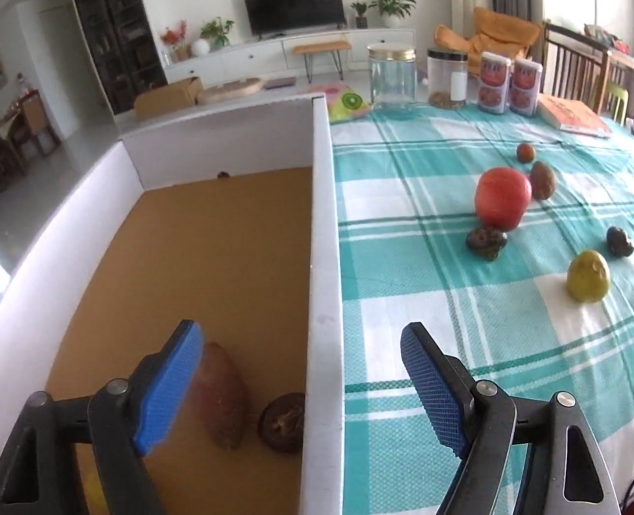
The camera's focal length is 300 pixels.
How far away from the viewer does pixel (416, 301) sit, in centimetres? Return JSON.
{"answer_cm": 25.0}
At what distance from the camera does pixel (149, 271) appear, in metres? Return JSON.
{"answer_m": 0.299}
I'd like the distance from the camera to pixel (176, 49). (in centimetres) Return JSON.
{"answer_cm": 220.0}
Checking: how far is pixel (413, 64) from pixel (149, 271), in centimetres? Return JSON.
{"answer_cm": 52.6}
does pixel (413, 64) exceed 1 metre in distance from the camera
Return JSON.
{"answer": false}
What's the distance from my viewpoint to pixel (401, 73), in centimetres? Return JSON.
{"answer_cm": 45.6}
